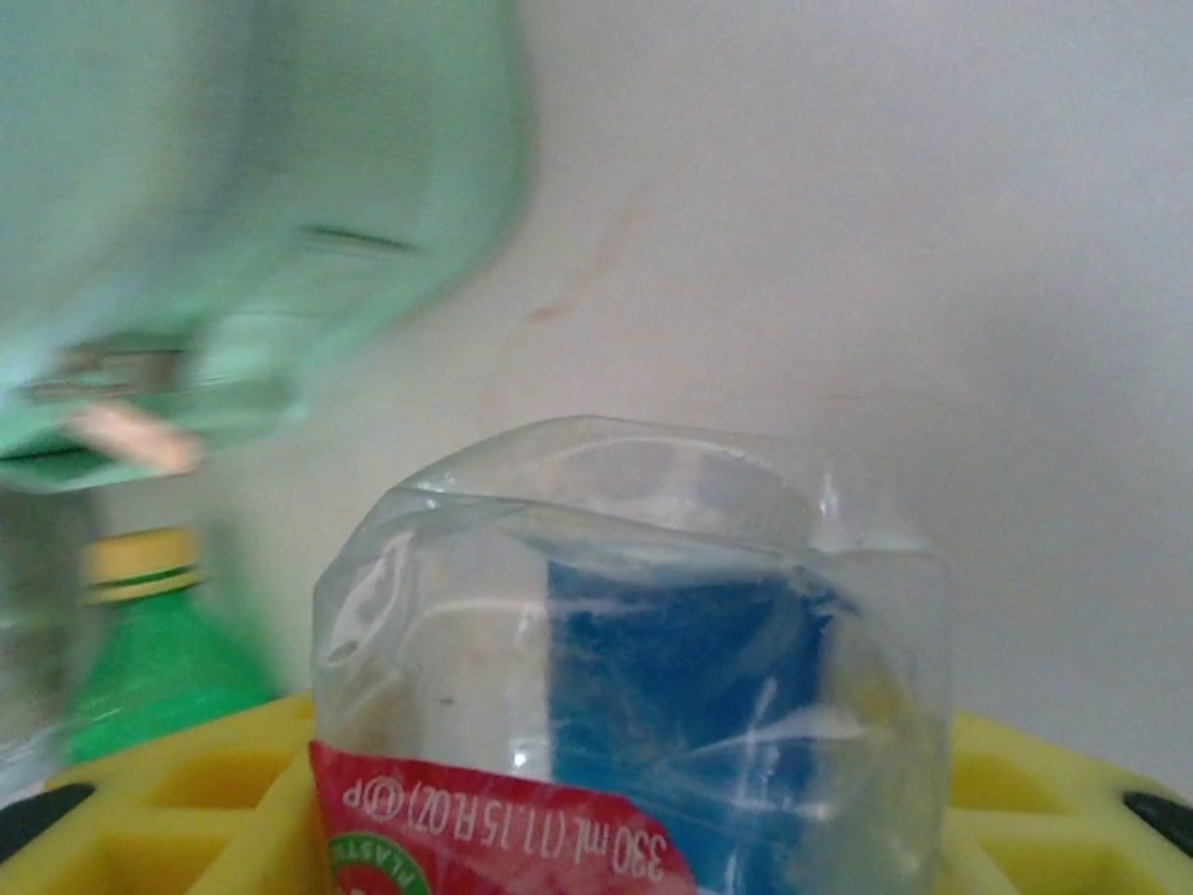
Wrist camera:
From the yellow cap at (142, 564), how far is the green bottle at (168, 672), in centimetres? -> ~3.5 centimetres.
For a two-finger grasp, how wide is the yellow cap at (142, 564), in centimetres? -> ~2.0 centimetres.
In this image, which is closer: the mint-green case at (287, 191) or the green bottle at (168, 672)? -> The mint-green case.
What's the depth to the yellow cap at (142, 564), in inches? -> ~9.1 inches.
